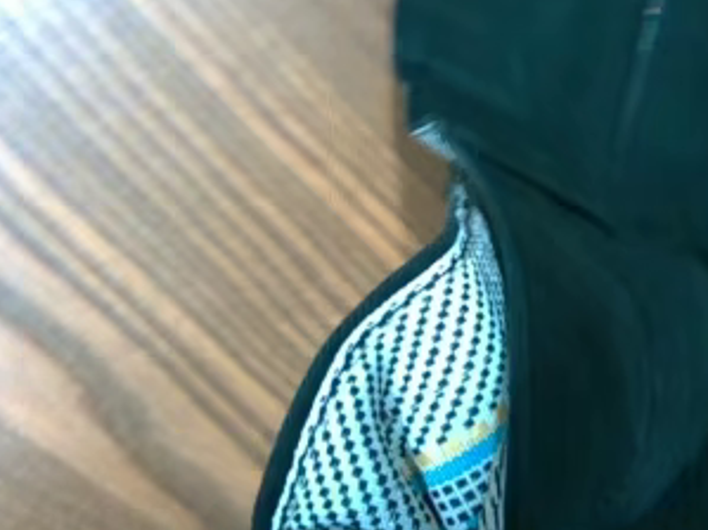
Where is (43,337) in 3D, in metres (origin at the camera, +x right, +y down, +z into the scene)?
(-0.096, 0.024, 0.260)

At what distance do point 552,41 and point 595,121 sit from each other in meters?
0.032

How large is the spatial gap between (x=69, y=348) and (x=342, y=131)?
114mm

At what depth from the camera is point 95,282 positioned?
26.2cm

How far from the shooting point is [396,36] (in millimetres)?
270

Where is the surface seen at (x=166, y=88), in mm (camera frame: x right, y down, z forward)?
(-58, -55, 262)

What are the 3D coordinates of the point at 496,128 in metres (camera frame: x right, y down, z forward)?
(0.048, -0.045, 0.256)

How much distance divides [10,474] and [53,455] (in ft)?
0.045

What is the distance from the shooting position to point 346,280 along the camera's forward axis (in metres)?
0.278

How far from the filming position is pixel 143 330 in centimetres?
26.6

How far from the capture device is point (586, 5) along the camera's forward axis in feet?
0.897

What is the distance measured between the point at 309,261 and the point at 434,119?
65mm

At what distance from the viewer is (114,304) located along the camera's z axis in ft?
0.866

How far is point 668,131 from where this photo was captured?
0.274m

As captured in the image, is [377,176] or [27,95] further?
[377,176]

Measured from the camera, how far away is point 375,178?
27.7cm

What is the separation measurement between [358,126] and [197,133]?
2.09 inches

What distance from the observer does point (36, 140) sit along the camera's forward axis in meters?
0.256

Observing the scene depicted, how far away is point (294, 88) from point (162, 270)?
75mm
